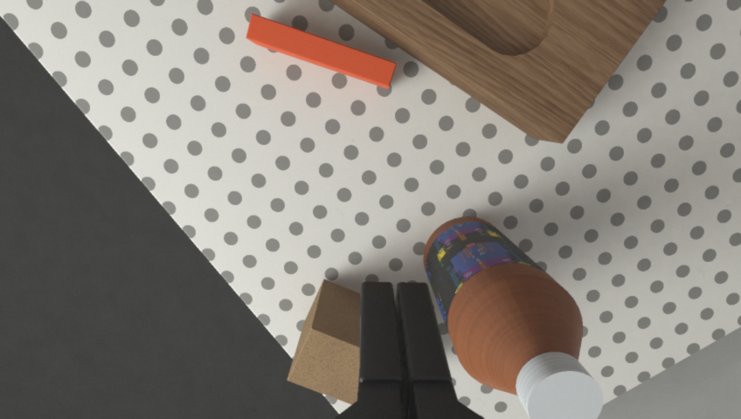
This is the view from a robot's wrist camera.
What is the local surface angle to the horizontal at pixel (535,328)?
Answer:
approx. 59 degrees
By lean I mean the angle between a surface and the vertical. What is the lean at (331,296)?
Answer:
approx. 0 degrees
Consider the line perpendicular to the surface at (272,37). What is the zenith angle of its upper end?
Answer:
approx. 0 degrees
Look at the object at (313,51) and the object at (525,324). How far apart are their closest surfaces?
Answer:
approx. 11.0 cm
